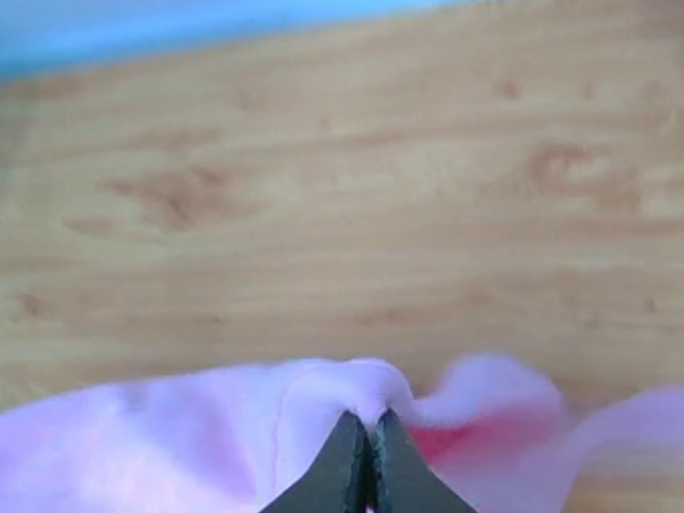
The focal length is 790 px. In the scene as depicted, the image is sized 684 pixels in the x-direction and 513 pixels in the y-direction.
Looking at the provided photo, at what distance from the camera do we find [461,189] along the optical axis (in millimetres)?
573

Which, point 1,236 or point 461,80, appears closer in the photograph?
point 461,80

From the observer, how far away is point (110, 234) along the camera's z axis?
0.69 meters

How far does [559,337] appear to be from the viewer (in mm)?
507

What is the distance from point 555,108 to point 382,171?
13.4cm

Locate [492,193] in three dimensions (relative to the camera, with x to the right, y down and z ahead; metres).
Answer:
(0.108, -0.044, 0.563)

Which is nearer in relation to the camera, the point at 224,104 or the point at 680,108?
the point at 680,108

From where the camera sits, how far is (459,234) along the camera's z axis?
0.56 meters

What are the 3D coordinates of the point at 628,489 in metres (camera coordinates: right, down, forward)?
(0.173, 0.141, 0.457)

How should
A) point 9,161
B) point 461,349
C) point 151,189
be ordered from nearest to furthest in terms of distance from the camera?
point 461,349
point 151,189
point 9,161

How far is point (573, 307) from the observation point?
1.675ft

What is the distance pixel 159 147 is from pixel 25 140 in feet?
0.52

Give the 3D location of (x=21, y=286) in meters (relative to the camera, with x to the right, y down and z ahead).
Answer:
(-0.283, 0.028, 0.706)

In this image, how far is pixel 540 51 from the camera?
590mm

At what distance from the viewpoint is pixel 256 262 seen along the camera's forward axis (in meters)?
0.62

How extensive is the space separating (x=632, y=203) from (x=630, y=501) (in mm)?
195

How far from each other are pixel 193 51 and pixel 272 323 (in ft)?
0.92

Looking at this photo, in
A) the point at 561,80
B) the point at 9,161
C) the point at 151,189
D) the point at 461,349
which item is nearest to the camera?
the point at 461,349

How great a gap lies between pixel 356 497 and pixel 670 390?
42.6 cm

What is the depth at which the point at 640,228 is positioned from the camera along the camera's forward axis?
0.51 m

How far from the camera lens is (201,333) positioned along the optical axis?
0.61 metres

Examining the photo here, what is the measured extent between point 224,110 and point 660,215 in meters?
0.37

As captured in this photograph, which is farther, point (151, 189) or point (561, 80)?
point (151, 189)
